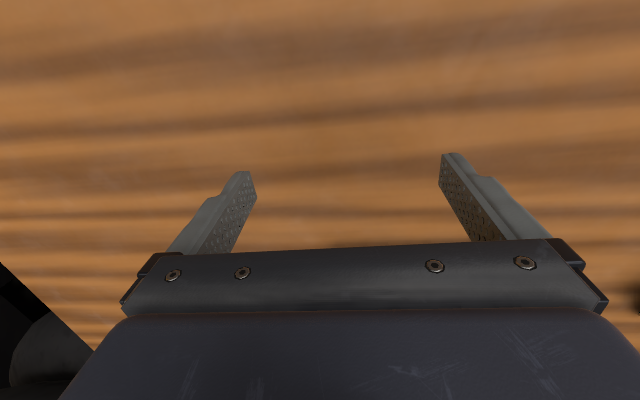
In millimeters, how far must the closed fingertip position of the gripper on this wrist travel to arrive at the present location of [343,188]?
62

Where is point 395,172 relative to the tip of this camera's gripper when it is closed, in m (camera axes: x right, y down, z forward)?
(0.045, -0.008, 0.050)

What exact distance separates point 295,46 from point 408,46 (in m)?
0.070

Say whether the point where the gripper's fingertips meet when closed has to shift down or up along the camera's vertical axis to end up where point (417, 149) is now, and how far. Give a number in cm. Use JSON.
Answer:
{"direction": "up", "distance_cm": 2.4}

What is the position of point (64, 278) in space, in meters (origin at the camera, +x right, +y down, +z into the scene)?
(-0.299, 0.092, 0.319)

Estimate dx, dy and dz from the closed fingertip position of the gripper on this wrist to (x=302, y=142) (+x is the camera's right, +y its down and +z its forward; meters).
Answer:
(-0.027, -0.030, 0.042)

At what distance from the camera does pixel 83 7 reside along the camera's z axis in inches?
6.60

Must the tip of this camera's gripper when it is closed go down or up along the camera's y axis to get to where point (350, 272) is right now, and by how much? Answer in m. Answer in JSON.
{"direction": "down", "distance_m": 0.032}

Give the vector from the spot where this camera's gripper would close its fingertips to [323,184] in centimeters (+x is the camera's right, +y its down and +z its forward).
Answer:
(-1.1, 0.1, 6.1)

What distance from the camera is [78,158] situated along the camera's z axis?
8.95 inches

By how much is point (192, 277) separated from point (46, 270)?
0.371 meters

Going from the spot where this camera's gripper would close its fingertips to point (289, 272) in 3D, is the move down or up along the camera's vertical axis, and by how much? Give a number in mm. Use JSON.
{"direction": "down", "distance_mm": 33}

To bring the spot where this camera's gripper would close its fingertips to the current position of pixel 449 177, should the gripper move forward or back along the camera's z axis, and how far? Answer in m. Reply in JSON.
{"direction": "back", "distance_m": 0.024}

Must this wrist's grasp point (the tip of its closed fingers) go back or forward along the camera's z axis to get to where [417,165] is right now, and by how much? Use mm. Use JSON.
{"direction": "forward", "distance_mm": 45}

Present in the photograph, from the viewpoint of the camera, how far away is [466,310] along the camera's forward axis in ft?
0.189

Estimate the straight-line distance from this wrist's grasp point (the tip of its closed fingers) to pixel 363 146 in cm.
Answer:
5.2

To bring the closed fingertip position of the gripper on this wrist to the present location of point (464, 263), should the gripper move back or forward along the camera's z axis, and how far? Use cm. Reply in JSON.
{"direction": "back", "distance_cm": 9.5}

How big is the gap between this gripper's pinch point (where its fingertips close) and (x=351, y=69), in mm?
72

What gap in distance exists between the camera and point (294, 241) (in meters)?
0.260

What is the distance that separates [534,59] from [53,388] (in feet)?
3.922
